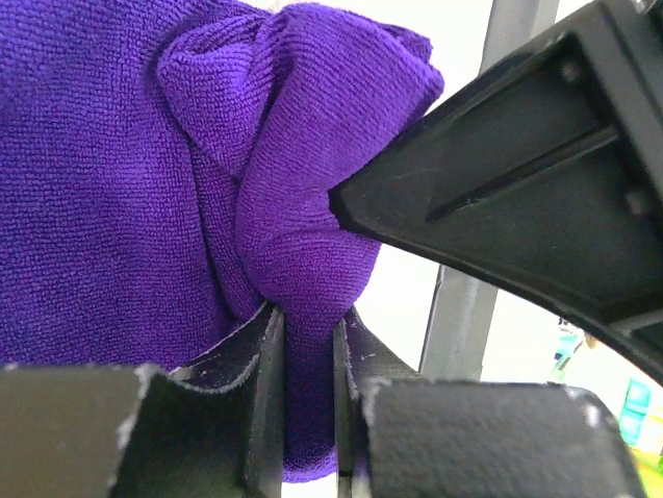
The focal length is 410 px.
**Depth reading at the spot at pixel column 154, row 303? Tell me briefly.**
It's about 4.4 inches away.

**Distance to the spot at pixel column 149, row 317 exceeds distance to the spot at pixel column 611, row 177 by how much? Tell me briefly.**
I'd say 0.9 inches.

**Determine the additional camera distance of the spot at pixel column 247, row 295 over the spot at pixel column 71, row 52. Tell me briefly.**
Approximately 1.6 inches.

**Tell me how far into the scene the spot at pixel column 457, row 116 sits, measured from the camera. Tell me briefly.**
The spot at pixel column 457, row 116 sits about 3.8 inches away.

**I'd like to know the distance between the spot at pixel column 627, row 106 and the spot at pixel column 154, row 303. Tell me briefly.**
I get 4.6 inches.

**Along the viewing direction, how far away is the spot at pixel column 627, row 106? Tell me briefly.**
Roughly 2.9 inches.

**Now find how far the spot at pixel column 457, row 116 is from the spot at pixel column 71, row 52. Tell me briefly.**
About 3.4 inches, straight-line.

**What is the Euclidean distance between the spot at pixel column 611, row 177 and the spot at pixel column 149, row 317? Tell me briefly.**
About 4.6 inches apart.

